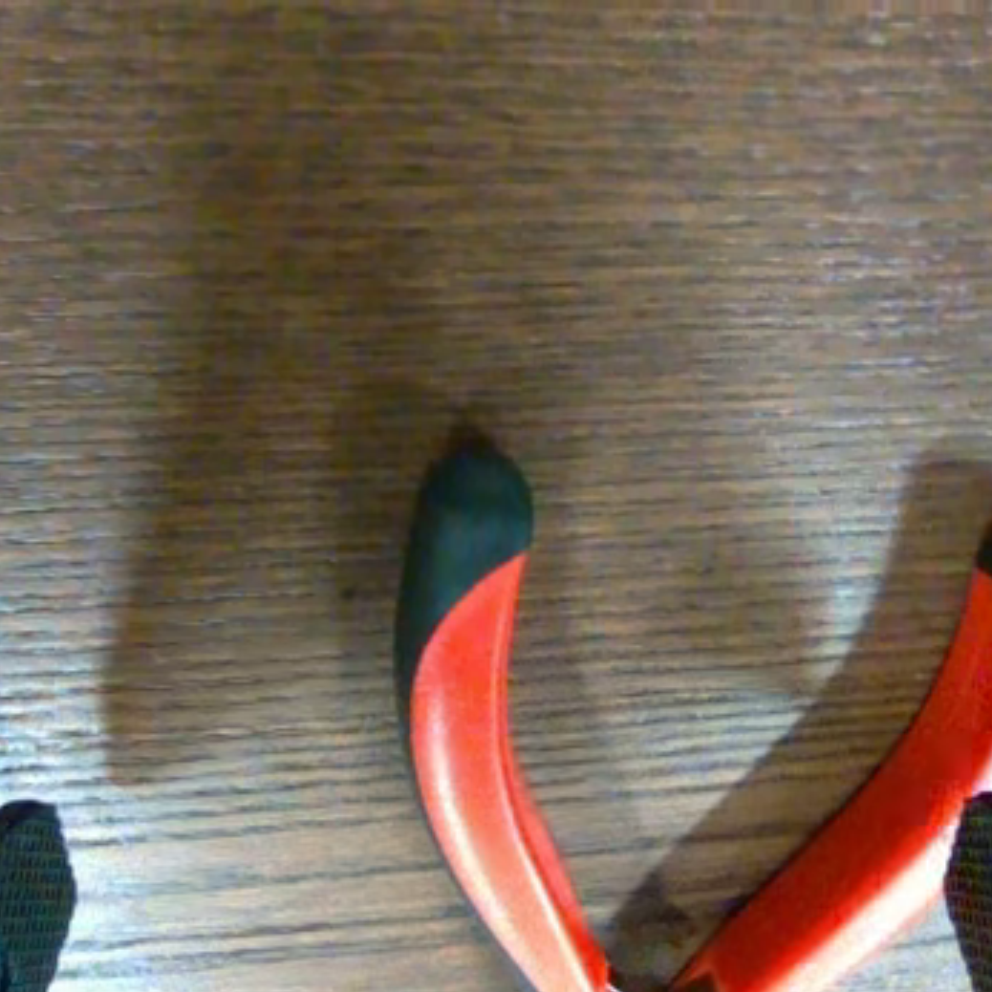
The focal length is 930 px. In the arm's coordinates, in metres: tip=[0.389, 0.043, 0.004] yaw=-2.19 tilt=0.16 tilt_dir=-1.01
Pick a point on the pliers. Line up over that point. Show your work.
Pliers: pixel (488, 715)
Spot straight below the gripper: (505, 833)
Gap right in the image ≈ -0.001 m
Gap up in the image ≈ 0.014 m
Image right, in the arm's axes = (cos(yaw), sin(yaw)) = (cos(-2.19), sin(-2.19)) = (-0.580, -0.814)
Image up, in the arm's axes = (-sin(yaw), cos(yaw)) = (0.814, -0.580)
Move = gap right × image right + gap up × image up = -0.001 × (-0.580, -0.814) + 0.014 × (0.814, -0.580) = (0.012, -0.007) m
Target = tip + move = (0.389, 0.043) + (0.012, -0.007) = (0.401, 0.036) m
Length of the move = √(0.012² + (-0.007)²) = 0.014 m
Lined up before moving (within 0.02 m)? 0.014 < 0.02, so yes
